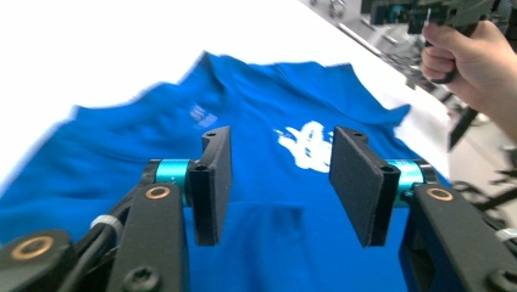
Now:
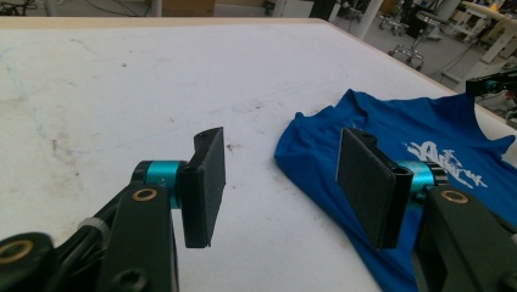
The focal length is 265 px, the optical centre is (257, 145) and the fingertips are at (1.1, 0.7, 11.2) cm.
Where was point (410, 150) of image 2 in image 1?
[282, 140]
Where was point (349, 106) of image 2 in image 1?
[204, 77]
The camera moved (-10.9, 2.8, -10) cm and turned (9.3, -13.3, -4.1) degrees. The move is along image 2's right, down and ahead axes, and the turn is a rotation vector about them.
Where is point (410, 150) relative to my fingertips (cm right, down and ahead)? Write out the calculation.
Same point in image 1: (282, 140)
Lens distortion: small
With the camera's turn undone = (282, 140) rotated by (-9.3, 13.3, 4.1) degrees = (346, 189)
Shift in x = 346 - 410 = -64 px
Pixels from centre = 346 - 257 = 89 px
Depth = (focal length * move right - pixels from centre * move ahead) / shift = (265 * (-10.9) - 89 * (-10)) / (-64) = (-2888.5 - (-890)) / (-64) = -1998.5 / (-64) = 31.2 cm
Right of the camera ≈ 18.2 cm
Down from the camera ≈ 0.6 cm
From the fingertips = (right, down, depth) - fingertips = (18.2, 0.6, 31.2) - (1.1, 0.7, 11.2) = (17.1, -0.1, 20.0) cm
If I closed now, would that point be between the fingertips? no
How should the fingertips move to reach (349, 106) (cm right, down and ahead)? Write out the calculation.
Same point in image 1: (204, 77)
Lens distortion: small
With the camera's turn undone = (204, 77) rotated by (-9.3, 13.3, 4.1) degrees = (270, 121)
Shift in x = 270 - 349 = -79 px
Pixels from centre = 270 - 257 = 13 px
Depth = (focal length * move right - pixels from centre * move ahead) / shift = (265 * (-10.9) - 13 * (-10)) / (-79) = (-2888.5 - (-130)) / (-79) = -2758.5 / (-79) = 34.9 cm
Right of the camera = (x - centre x) * depth / focal length = (349 - 257) * 34.9 / 265 = 12.1 cm
Down from the camera = (y - centre y) * depth / focal length = (106 - 145) * 34.9 / 265 = -5.1 cm
From the fingertips = (right, down, depth) - fingertips = (12.1, -5.1, 34.9) - (1.1, 0.7, 11.2) = (11.0, -5.8, 23.7) cm
If I closed now, would that point be between the fingertips? no
